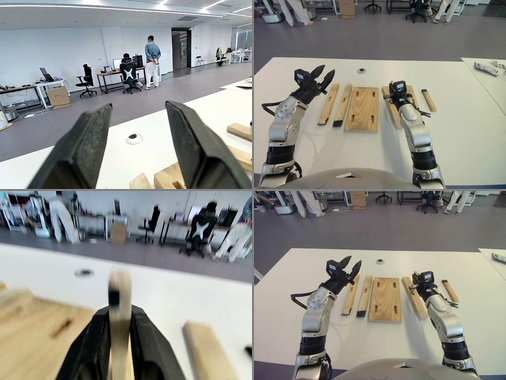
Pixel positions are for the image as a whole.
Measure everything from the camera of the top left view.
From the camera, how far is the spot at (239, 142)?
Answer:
0.314 metres
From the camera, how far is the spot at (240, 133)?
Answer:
0.332 metres
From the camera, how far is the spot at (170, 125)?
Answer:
0.088 metres
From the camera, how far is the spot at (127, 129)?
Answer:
0.458 metres
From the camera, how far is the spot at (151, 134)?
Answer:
0.419 metres
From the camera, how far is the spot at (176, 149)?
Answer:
0.081 metres
